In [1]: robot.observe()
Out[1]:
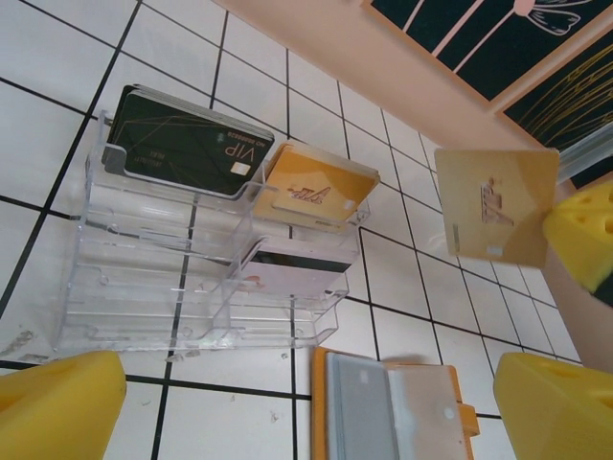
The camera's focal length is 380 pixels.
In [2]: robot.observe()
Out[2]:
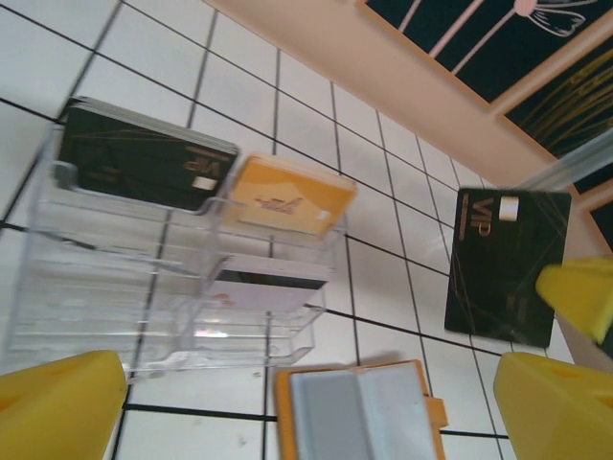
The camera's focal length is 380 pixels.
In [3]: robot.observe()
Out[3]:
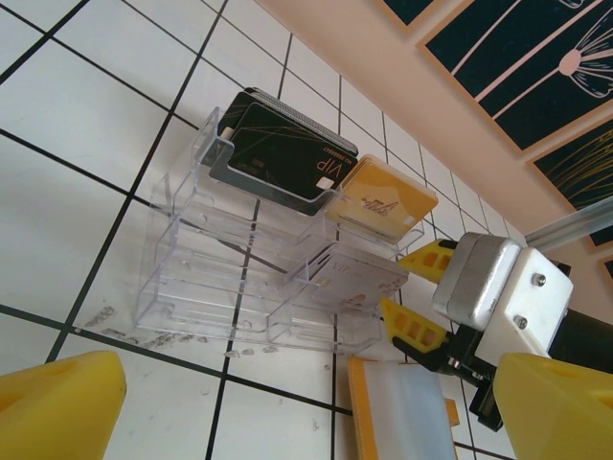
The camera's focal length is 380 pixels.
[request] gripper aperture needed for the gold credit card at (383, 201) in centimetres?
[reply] It's about 5.5 centimeters across.
